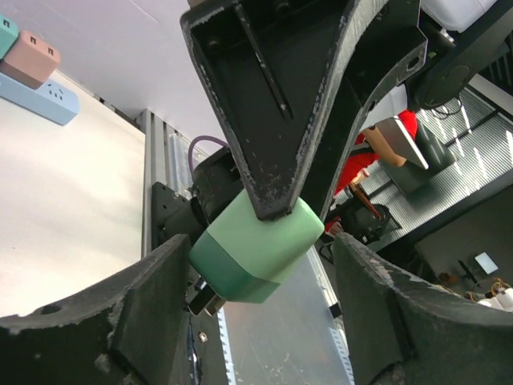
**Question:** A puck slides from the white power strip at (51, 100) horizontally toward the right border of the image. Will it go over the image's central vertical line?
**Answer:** yes

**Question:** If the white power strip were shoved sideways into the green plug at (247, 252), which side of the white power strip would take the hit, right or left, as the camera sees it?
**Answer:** right

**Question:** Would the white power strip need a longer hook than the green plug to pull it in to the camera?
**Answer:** yes

